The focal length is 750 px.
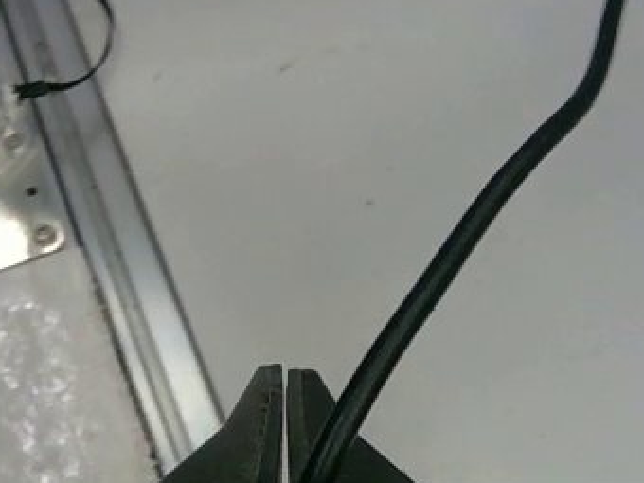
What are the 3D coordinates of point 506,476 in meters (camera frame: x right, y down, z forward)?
(0.096, 0.123, 0.391)

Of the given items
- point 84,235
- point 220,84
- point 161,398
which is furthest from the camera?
point 220,84

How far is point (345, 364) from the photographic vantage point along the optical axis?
406 millimetres

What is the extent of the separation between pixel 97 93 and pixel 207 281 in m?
0.14

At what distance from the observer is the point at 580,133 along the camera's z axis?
1.596 feet

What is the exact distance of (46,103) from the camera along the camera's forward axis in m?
0.45

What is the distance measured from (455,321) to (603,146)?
0.526 ft

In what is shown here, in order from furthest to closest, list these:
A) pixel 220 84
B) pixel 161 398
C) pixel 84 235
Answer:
1. pixel 220 84
2. pixel 84 235
3. pixel 161 398

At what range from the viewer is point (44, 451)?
1.195ft

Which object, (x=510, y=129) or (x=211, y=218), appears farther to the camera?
(x=510, y=129)

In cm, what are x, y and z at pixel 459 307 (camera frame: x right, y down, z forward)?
(7.8, 3.8, 42.7)

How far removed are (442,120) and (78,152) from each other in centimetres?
22.6

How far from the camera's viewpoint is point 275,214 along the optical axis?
1.439 feet

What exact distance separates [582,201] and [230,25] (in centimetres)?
25.1

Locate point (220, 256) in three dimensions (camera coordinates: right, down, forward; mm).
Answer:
(-58, 9, 424)

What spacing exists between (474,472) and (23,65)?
0.36 metres

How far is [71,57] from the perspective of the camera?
1.523ft

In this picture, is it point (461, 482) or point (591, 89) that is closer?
point (461, 482)

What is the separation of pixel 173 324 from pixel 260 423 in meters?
0.31

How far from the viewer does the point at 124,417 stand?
37.5 cm

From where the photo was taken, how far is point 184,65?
474mm

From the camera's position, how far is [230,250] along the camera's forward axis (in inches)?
16.79

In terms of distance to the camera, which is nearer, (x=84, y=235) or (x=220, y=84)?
(x=84, y=235)
